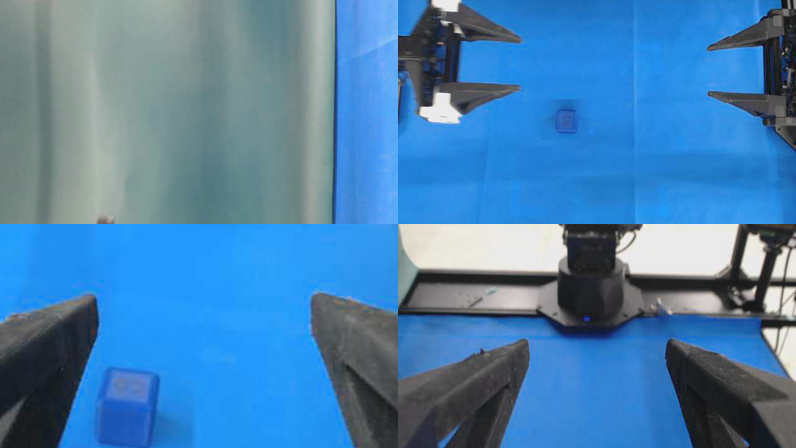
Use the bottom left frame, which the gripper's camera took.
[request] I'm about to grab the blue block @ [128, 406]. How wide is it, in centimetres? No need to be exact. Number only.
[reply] 4
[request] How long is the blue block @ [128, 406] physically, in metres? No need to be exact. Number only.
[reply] 0.05
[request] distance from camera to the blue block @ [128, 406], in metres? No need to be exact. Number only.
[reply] 0.45
